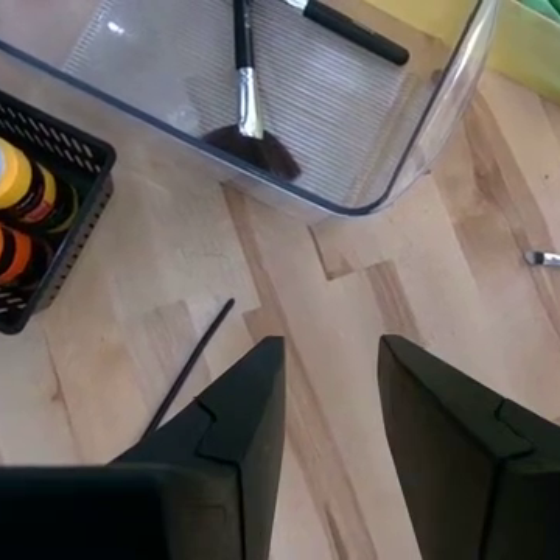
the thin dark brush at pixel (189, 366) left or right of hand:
left
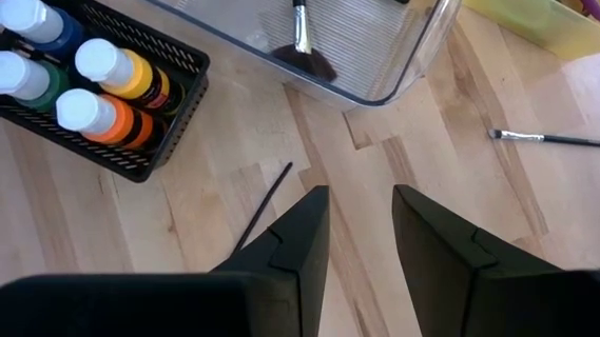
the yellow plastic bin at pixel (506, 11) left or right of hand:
right
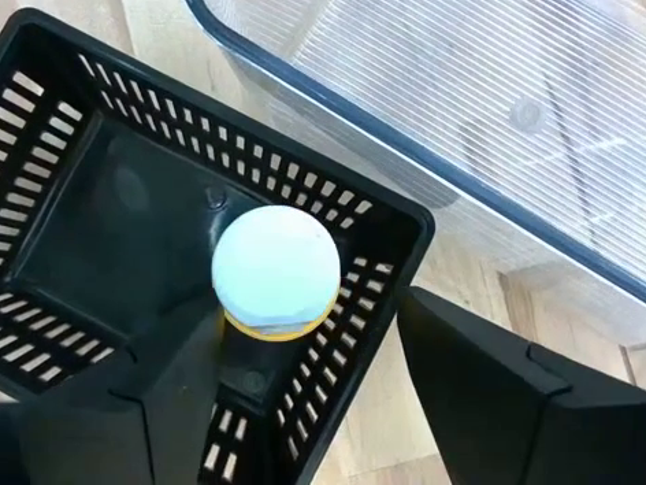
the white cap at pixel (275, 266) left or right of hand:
left
